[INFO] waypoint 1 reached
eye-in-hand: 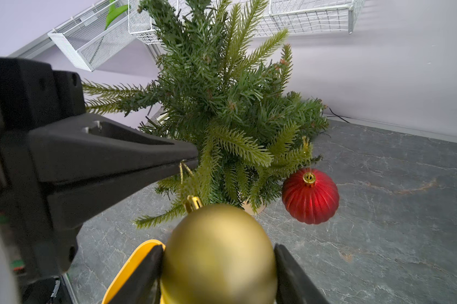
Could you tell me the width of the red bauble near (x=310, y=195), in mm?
approx. 53 mm
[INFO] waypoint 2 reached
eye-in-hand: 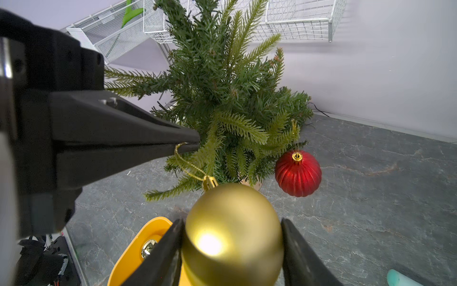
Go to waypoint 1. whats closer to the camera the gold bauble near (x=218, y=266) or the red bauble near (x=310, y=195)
the gold bauble
